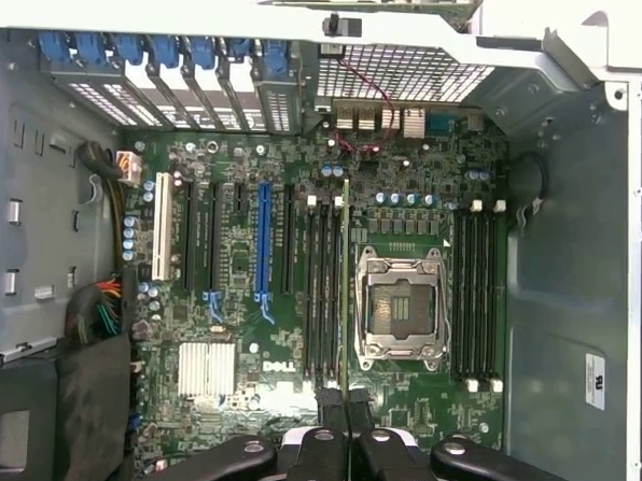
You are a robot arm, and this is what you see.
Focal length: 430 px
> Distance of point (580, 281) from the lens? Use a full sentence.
Point (580, 281) sits 26.5 centimeters from the camera.
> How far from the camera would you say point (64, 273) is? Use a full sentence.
The camera is separated from point (64, 273) by 27.7 centimeters.
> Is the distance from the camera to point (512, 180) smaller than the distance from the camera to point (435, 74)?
Nope
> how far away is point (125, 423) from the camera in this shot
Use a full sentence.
From the lens, point (125, 423) is about 31.3 centimeters away.
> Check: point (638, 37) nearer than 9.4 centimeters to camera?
Nope
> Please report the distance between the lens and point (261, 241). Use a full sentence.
Point (261, 241) sits 34.5 centimeters from the camera.
